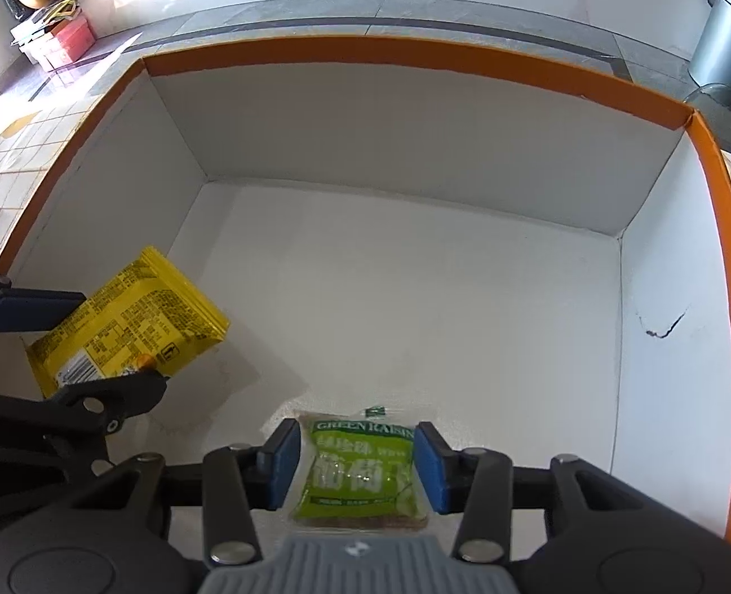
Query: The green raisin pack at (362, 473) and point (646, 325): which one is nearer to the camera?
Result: The green raisin pack at (362, 473) is closer to the camera.
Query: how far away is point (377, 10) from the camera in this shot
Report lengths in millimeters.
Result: That's 1126 mm.
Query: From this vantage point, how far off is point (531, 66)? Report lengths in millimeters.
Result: Roughly 151 mm from the viewpoint.
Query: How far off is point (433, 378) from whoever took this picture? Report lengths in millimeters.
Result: That's 207 mm.
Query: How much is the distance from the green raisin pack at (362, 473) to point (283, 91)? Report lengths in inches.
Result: ~7.2 in
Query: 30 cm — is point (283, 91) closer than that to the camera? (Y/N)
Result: Y.
